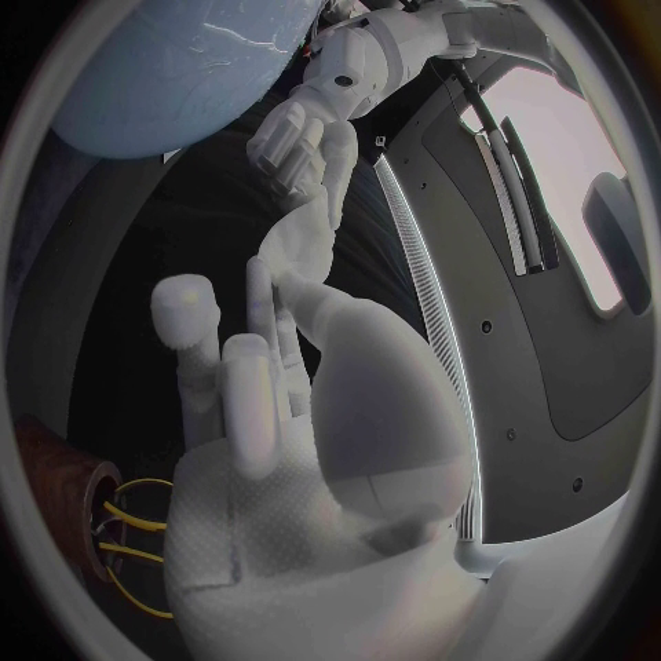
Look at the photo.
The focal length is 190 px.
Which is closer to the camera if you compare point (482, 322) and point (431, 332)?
point (482, 322)
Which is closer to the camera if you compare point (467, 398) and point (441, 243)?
point (467, 398)
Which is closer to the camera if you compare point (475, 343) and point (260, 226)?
point (260, 226)
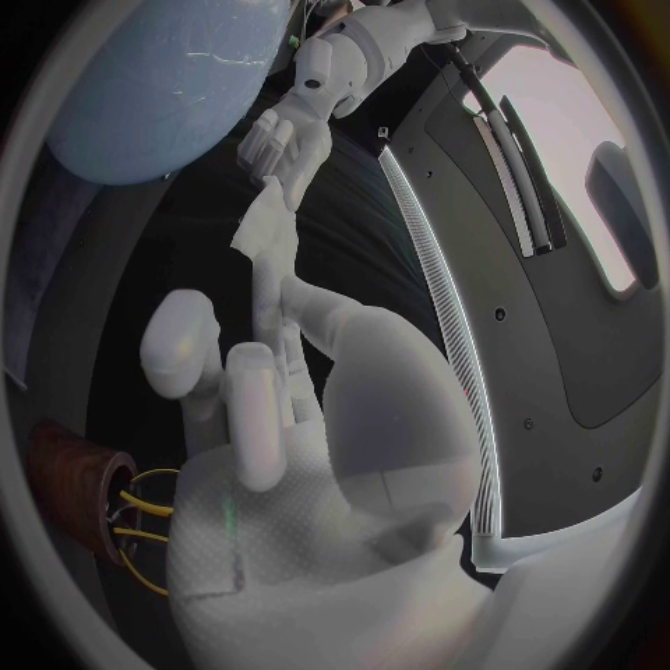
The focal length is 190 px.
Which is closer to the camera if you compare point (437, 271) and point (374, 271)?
point (374, 271)
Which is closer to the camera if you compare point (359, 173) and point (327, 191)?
point (327, 191)
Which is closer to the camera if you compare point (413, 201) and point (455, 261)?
point (455, 261)
